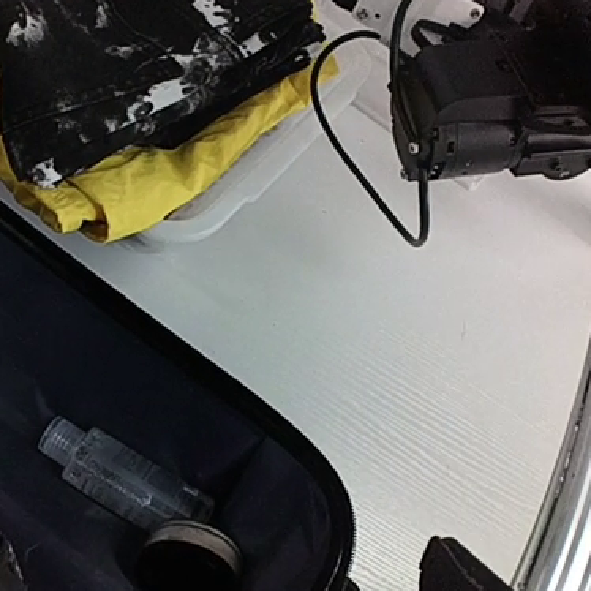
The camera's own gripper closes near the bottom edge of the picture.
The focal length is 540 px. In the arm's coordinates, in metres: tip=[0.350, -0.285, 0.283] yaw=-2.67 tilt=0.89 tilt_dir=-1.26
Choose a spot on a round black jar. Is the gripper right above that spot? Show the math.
Round black jar: pixel (190, 560)
Spot straight below the gripper: (148, 541)
Gap right in the image ≈ 0.024 m
Gap up in the image ≈ -0.010 m
Image right, in the arm's axes = (cos(yaw), sin(yaw)) = (cos(-2.67), sin(-2.67)) = (-0.891, -0.454)
Image up, in the arm's axes = (-sin(yaw), cos(yaw)) = (0.454, -0.891)
Move = gap right * image right + gap up * image up = 0.024 * (-0.891, -0.454) + (-0.010) * (0.454, -0.891) = (-0.026, -0.002) m
Target = tip + move = (0.350, -0.285) + (-0.026, -0.002) = (0.324, -0.287) m
Length of the move = sqrt((-0.026)^2 + (-0.002)^2) = 0.026 m
Lined up (within 0.02 m)? 0.026 >= 0.02, so no
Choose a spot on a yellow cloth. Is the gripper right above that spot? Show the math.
Yellow cloth: pixel (161, 173)
Spot straight below the gripper: (148, 541)
Gap right in the image ≈ -0.007 m (as if seen from straight overhead; perspective puts the point's pixel right of the landing spot)
Gap up in the image ≈ 0.207 m
Image right, in the arm's axes = (cos(yaw), sin(yaw)) = (cos(-2.67), sin(-2.67)) = (-0.891, -0.454)
Image up, in the arm's axes = (-sin(yaw), cos(yaw)) = (0.454, -0.891)
Move = gap right * image right + gap up * image up = -0.007 * (-0.891, -0.454) + 0.207 * (0.454, -0.891) = (0.100, -0.181) m
Target = tip + move = (0.350, -0.285) + (0.100, -0.181) = (0.450, -0.466) m
Length of the move = sqrt(0.100^2 + (-0.181)^2) = 0.207 m
Lined up (within 0.02 m)? 0.207 >= 0.02, so no
